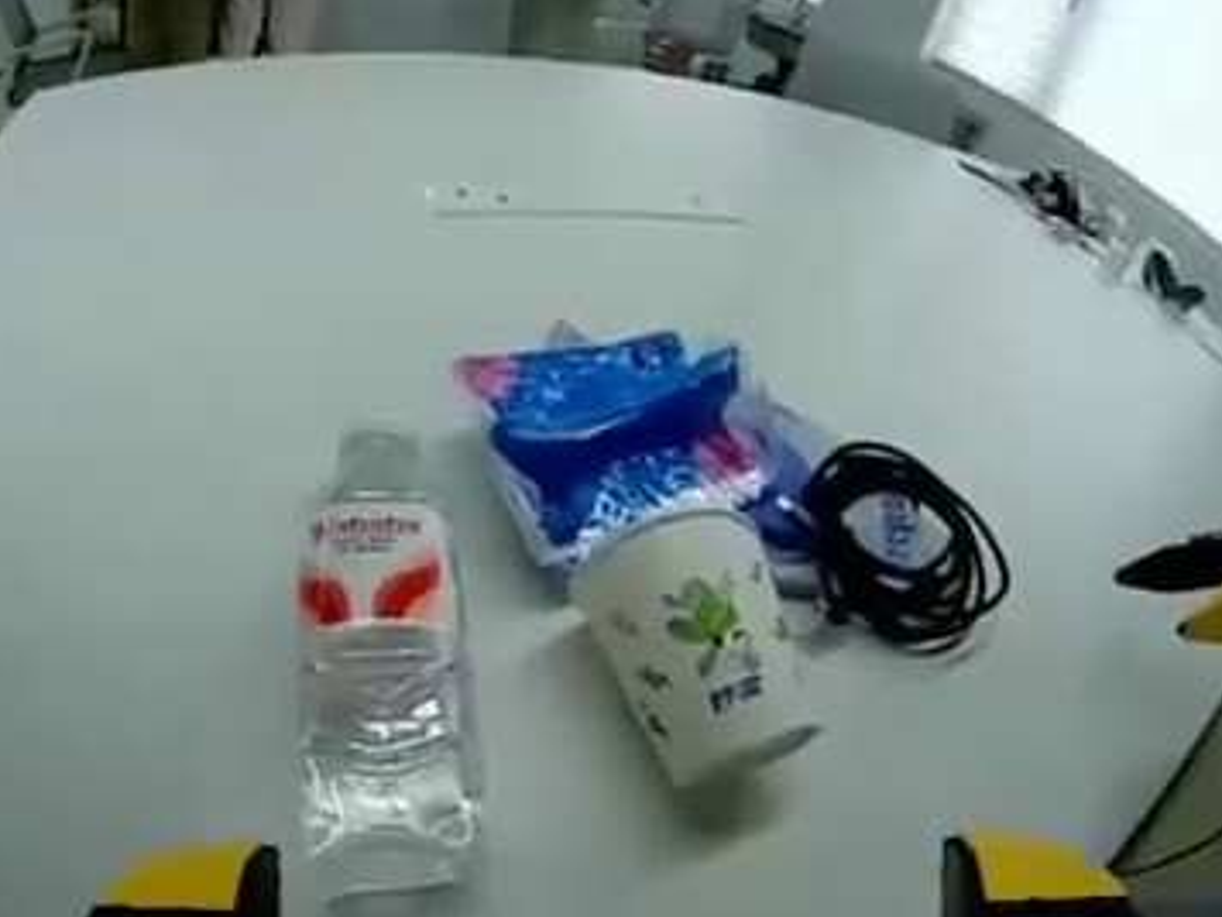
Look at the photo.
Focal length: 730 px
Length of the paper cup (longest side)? 86 millimeters.
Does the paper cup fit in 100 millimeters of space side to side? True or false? True.
